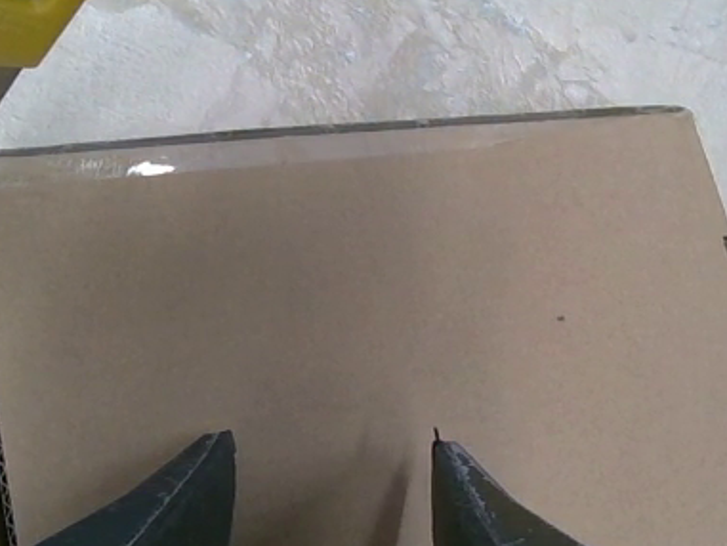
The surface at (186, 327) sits 15.9 cm from the camera.
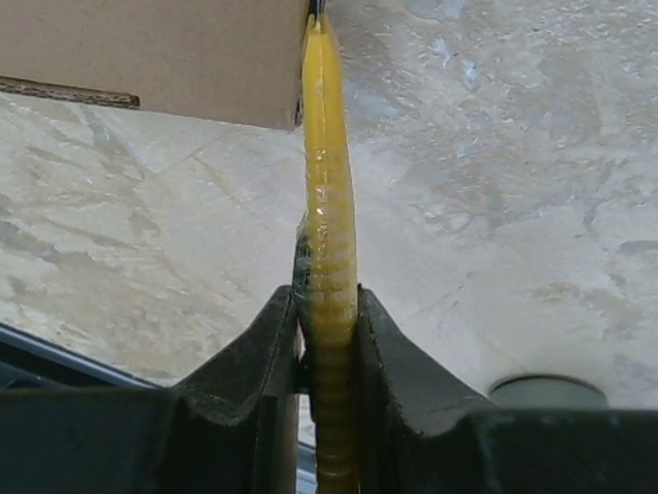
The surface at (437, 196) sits 20.6 cm from the camera.
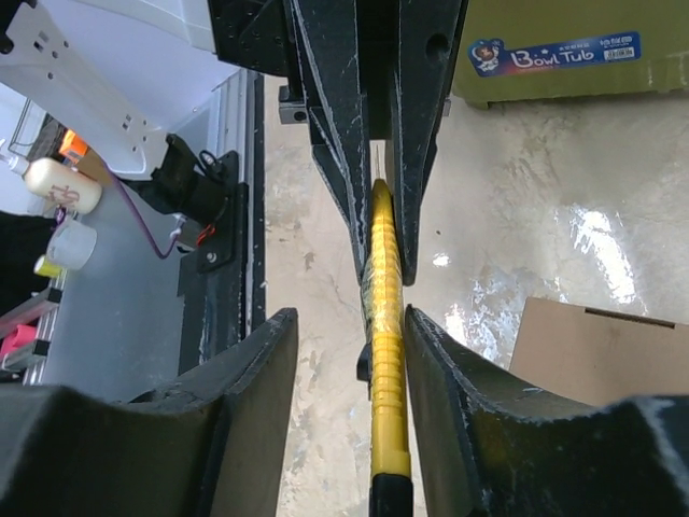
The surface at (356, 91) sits 14.1 cm from the camera.
